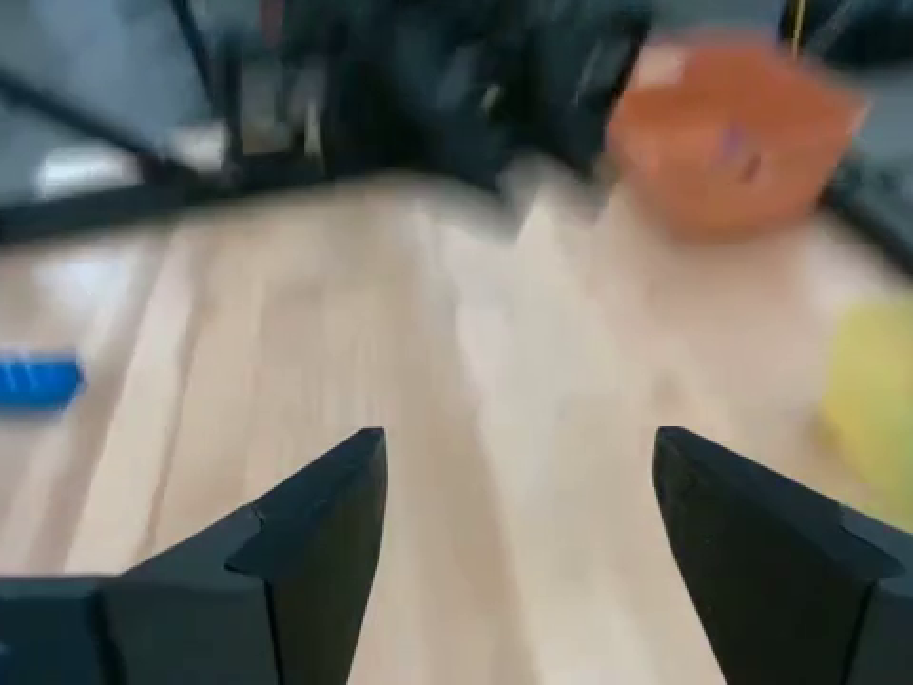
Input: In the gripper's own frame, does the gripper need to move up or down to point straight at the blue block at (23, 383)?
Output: You'd move down.
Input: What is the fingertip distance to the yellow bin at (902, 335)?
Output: Estimated at 30.9 centimetres.
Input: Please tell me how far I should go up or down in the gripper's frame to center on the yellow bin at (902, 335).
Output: Move 5.2 centimetres down.
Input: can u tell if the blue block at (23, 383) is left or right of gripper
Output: The answer is left.
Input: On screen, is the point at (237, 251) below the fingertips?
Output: No.
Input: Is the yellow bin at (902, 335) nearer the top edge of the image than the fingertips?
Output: Yes.
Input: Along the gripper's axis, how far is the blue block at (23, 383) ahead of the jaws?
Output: Roughly 27.3 centimetres.
